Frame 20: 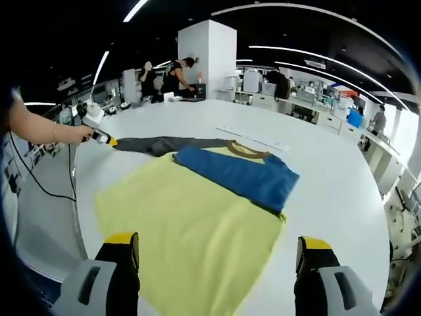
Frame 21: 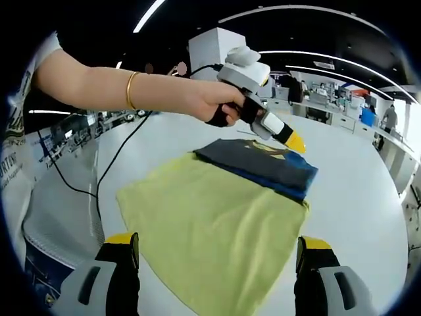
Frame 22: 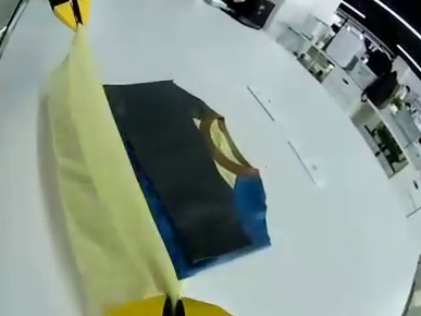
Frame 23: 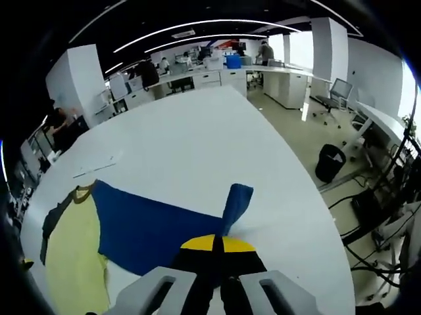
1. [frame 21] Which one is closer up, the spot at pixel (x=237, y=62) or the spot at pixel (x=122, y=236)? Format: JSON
{"value": "spot at pixel (x=122, y=236)"}
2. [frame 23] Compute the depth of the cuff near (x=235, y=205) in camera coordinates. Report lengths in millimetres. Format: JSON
{"value_mm": 131}
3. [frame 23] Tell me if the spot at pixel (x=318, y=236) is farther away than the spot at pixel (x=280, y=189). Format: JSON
{"value": false}
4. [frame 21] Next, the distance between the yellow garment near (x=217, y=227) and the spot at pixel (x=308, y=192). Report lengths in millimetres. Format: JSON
{"value_mm": 200}
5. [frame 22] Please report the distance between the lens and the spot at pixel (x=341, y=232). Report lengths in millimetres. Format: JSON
{"value_mm": 402}
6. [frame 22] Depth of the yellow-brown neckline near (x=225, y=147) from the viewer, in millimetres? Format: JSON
{"value_mm": 379}
